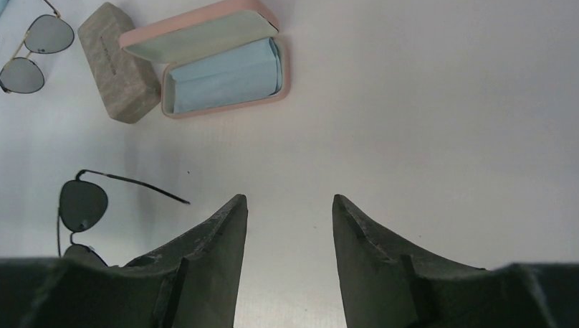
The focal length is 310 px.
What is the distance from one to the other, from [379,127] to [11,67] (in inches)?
20.24

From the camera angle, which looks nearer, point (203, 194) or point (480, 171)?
point (480, 171)

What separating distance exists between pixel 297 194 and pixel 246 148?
7.7 centimetres

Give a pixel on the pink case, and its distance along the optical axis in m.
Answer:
(202, 36), 0.307 m

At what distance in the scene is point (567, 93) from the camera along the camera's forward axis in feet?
0.783

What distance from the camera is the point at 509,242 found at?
0.787 feet

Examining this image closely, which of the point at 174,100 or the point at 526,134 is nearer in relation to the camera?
the point at 526,134

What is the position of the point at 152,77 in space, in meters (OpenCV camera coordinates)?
(-0.171, -0.107, 0.383)

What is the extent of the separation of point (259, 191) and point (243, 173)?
28 millimetres

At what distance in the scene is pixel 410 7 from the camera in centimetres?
29.3

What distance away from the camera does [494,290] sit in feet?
0.118

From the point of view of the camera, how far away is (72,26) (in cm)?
48.1

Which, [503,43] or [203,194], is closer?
[503,43]

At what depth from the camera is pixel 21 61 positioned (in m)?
0.443

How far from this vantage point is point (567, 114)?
0.777ft

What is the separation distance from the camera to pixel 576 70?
0.782ft

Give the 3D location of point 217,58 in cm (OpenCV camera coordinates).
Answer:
(-8.1, -11.9, 34.7)

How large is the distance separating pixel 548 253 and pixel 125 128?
0.468 meters
